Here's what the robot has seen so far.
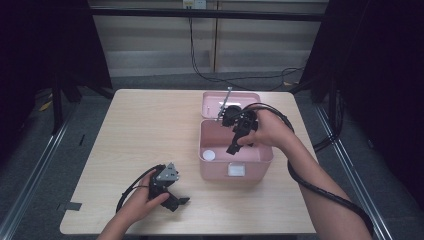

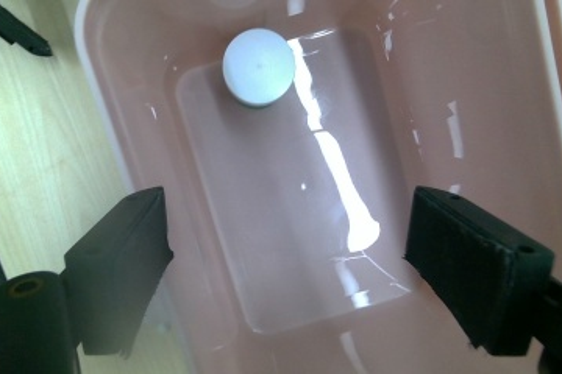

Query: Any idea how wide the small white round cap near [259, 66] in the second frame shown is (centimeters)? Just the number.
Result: 4.1
